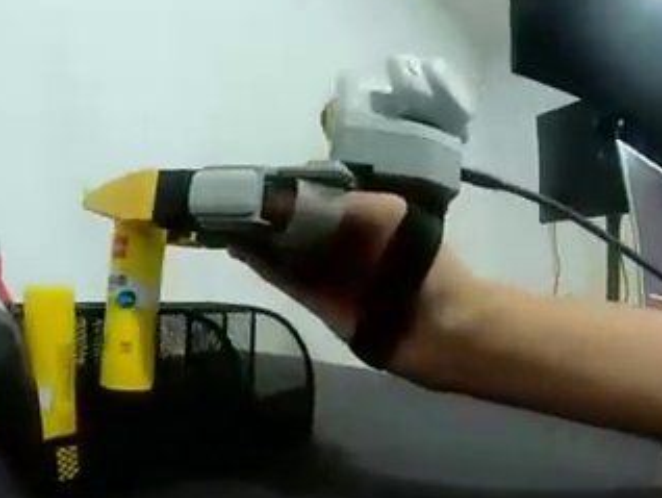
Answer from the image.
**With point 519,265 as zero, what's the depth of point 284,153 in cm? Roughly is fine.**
-124 cm

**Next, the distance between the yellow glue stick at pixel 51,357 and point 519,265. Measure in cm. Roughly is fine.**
230 cm

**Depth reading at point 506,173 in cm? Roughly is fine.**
222 cm

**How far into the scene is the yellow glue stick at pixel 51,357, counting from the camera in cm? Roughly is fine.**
19 cm

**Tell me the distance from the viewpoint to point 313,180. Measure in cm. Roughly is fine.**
19 cm

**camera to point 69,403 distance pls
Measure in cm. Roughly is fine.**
20 cm

